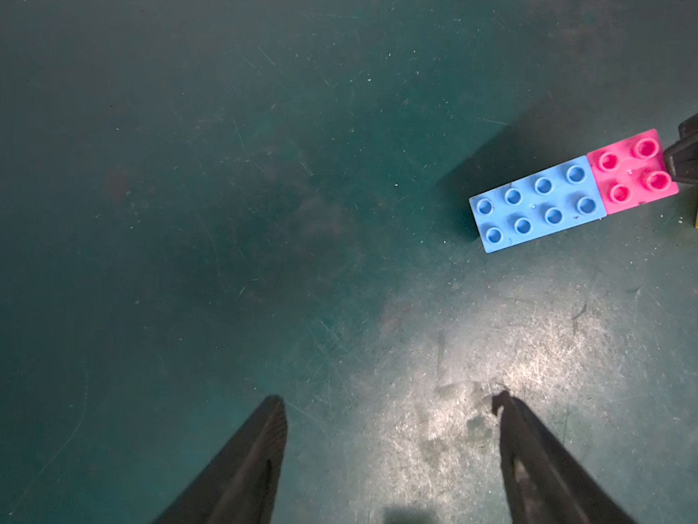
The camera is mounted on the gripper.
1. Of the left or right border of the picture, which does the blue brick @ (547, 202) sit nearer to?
Right.
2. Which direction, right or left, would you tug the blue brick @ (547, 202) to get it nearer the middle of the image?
Left.
